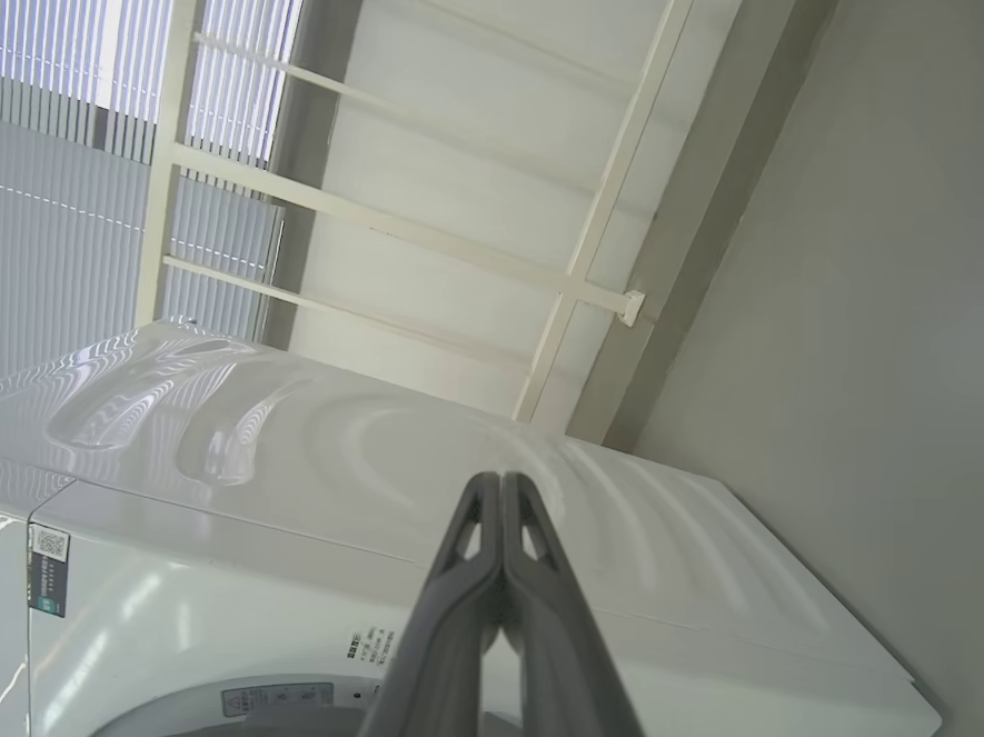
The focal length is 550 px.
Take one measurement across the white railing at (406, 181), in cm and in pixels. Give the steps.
Physical size ~ 79.2 cm
Endpoints: (154, 145), (612, 211)
Size in the image = sqrt((612 - 154)**2 + (211 - 145)**2) = 463 px
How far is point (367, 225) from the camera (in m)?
1.012
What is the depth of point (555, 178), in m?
1.059
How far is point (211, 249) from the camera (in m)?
1.065
